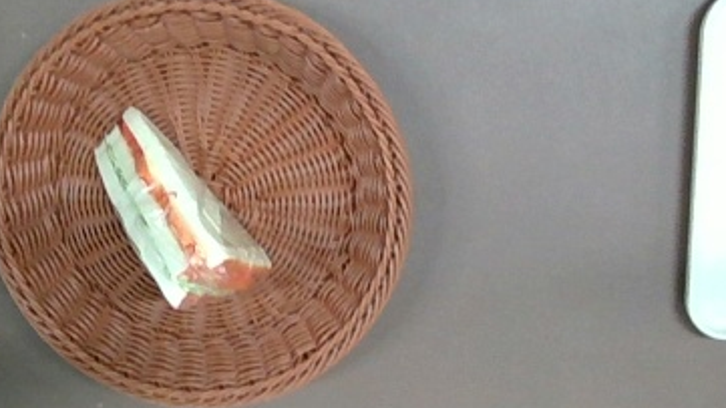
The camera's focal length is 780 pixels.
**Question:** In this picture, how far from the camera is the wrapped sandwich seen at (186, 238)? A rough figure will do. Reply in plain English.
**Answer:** Roughly 479 mm from the viewpoint.

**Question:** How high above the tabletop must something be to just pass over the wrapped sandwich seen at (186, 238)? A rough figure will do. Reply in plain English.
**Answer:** Its top is 130 mm up.

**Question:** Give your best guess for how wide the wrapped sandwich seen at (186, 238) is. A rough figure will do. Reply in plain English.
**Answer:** Best guess: 60 mm.

